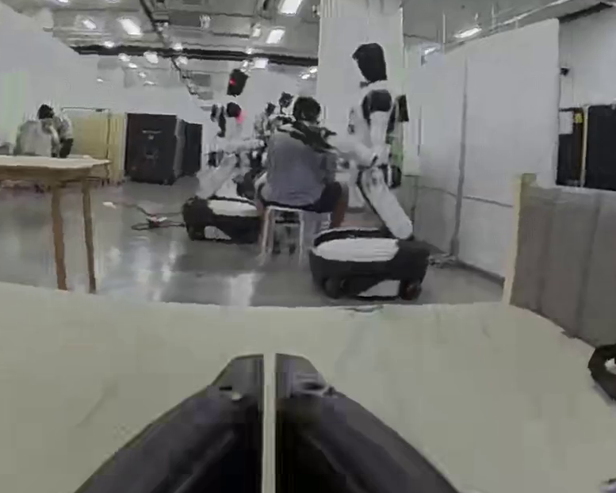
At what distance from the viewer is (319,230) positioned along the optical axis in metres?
3.445

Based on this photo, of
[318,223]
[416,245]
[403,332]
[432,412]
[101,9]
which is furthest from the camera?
[101,9]

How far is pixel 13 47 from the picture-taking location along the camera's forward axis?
5.700 m

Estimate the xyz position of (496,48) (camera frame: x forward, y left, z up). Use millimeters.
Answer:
(2823, -1378, 1352)

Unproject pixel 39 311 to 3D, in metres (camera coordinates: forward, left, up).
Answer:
(0.912, 0.608, -0.171)

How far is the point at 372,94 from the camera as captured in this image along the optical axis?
7.928ft

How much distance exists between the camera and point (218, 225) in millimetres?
3782

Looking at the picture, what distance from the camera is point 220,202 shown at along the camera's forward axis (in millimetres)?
3812

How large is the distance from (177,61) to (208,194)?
179.77 inches

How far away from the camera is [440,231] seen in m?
3.703

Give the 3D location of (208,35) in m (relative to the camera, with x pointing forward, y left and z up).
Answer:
(7.366, 1.792, 3.794)

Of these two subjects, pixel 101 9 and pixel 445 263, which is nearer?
pixel 445 263

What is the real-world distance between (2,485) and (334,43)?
6117 mm

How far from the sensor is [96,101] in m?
6.896

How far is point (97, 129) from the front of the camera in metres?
6.583

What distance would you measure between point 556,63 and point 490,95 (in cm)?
67.7

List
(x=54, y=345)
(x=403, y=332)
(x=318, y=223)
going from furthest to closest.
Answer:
(x=318, y=223), (x=403, y=332), (x=54, y=345)

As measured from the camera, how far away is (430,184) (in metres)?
3.867

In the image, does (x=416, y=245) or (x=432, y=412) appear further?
(x=416, y=245)

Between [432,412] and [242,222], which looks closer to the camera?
[432,412]

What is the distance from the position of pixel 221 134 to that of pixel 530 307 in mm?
3203

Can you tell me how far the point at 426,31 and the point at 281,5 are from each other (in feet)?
9.006

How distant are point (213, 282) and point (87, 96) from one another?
19.084 ft
